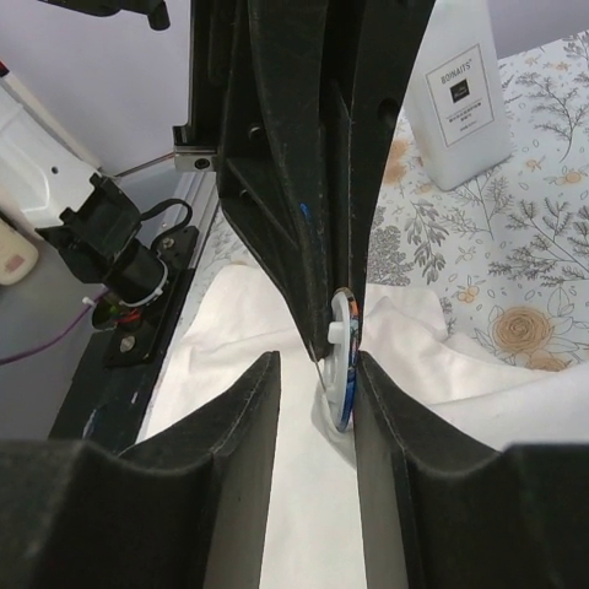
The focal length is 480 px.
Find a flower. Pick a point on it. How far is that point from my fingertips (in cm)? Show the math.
Where the fingertips would meet: pixel (315, 362), depth ≈ 14.9 cm
Flower: pixel (522, 328), depth ≈ 34.2 cm
Ahead = object depth - fingertip depth = 34.2 - 14.9 = 19.3 cm
Right of the fingertips ≈ 14.6 cm
Down from the fingertips ≈ 0.1 cm
Distance = sqrt(ahead^2 + right^2 + down^2) = sqrt(19.3^2 + 14.6^2 + 0.1^2) = 24.2 cm
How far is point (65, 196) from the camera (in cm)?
43.6
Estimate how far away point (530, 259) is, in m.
0.37
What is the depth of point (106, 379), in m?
0.51
